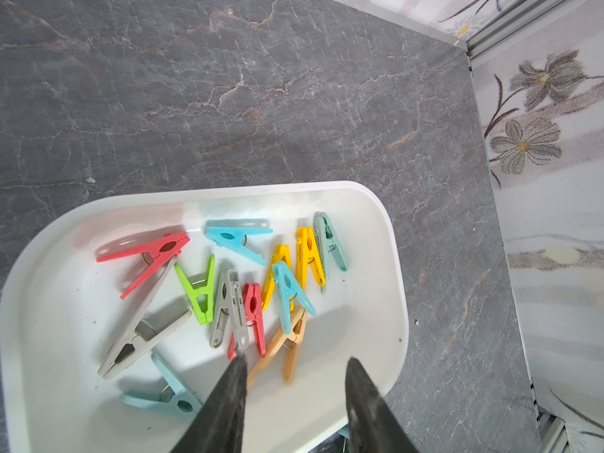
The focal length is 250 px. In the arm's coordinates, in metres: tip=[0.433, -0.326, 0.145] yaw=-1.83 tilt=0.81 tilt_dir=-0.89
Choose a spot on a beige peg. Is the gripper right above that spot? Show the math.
Beige peg: pixel (291, 337)
Going straight down, the gripper lands at: (293, 367)
Error right in the image ≈ 0.066 m
Error up in the image ≈ -0.022 m (measured parallel to the ground, though from here the point appears above the landing spot)
Image right, in the arm's axes = (cos(yaw), sin(yaw)) = (cos(-1.83), sin(-1.83)) = (-0.256, -0.967)
Image up, in the arm's axes = (-sin(yaw), cos(yaw)) = (0.967, -0.256)
Move = error right × image right + error up × image up = 0.066 × (-0.256, -0.967) + (-0.022) × (0.967, -0.256) = (-0.038, -0.058) m
Target = tip + move = (0.433, -0.326) + (-0.038, -0.058) = (0.395, -0.384) m
Distance to move = √((-0.038)² + (-0.058)²) = 0.069 m
Lined up (within 0.02 m)? 0.069 ≥ 0.02, so no
